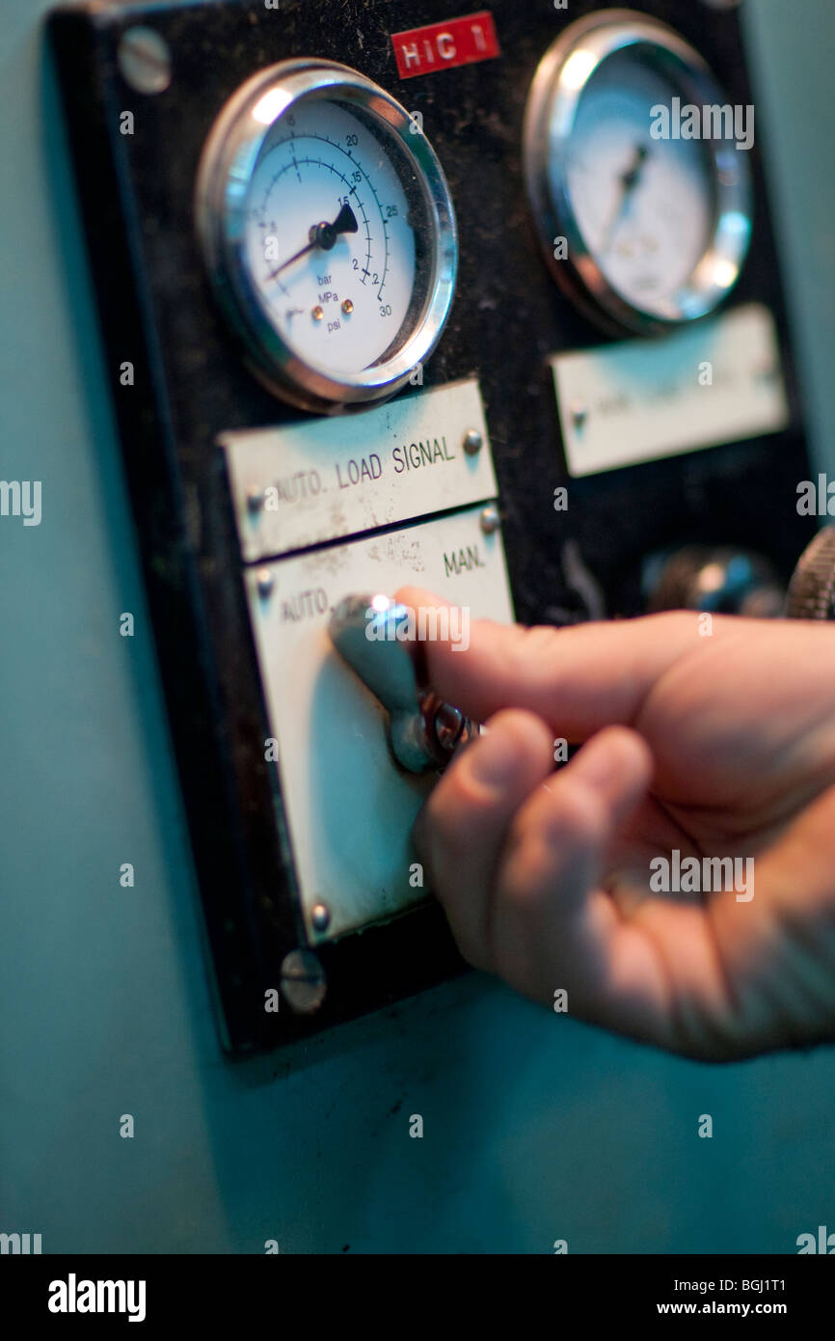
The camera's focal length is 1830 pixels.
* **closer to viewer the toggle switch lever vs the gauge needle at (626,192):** The toggle switch lever
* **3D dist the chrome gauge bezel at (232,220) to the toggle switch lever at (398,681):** 4 in
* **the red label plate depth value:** 15 in
